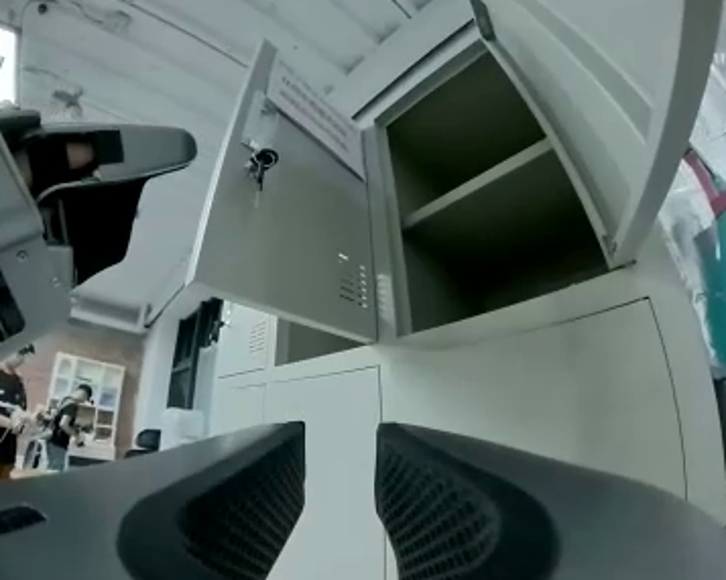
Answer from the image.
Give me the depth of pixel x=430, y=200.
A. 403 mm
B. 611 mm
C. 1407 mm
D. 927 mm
B. 611 mm

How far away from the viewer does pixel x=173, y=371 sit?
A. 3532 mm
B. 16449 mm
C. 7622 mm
A. 3532 mm

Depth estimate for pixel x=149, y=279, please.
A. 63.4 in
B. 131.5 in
B. 131.5 in

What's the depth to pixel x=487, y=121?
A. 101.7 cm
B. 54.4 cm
B. 54.4 cm

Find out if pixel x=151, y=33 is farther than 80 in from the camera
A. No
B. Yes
A. No

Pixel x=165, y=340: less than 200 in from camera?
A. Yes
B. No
A. Yes

